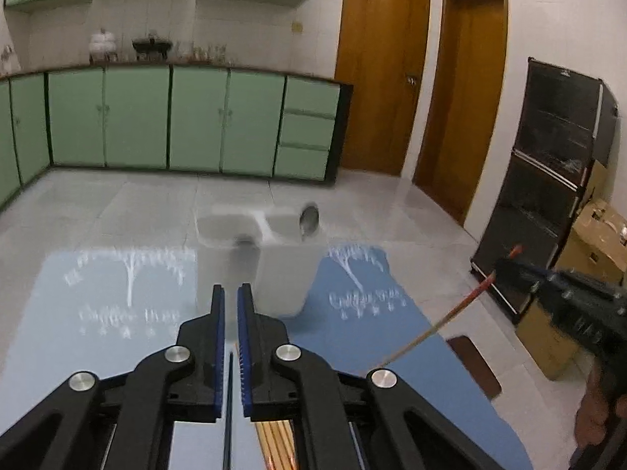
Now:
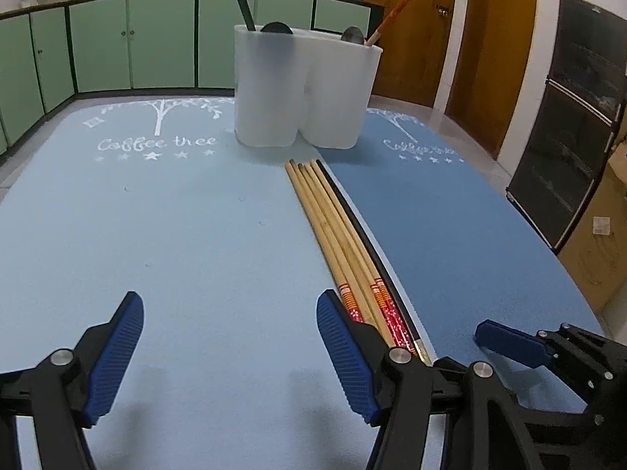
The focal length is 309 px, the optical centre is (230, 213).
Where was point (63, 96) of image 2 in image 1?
[39, 167]
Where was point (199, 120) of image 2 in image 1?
[165, 286]
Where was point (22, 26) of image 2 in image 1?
[2, 94]
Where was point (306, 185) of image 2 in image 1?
hidden
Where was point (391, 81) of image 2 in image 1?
[358, 154]
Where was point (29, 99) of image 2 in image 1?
[6, 171]
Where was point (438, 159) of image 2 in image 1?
[380, 308]
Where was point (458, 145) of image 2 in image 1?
[424, 217]
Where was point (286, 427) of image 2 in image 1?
out of view
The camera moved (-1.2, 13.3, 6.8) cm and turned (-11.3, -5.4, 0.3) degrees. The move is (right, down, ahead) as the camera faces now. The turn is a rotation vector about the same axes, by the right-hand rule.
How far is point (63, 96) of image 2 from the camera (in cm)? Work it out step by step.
Same point in image 1: (39, 167)
Lens distortion: too large to triangulate
Depth by eye ≈ 184.2 cm
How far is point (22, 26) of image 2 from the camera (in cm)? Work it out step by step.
Same point in image 1: (2, 94)
Lens distortion: too large to triangulate
Depth by eye ≈ 121.6 cm
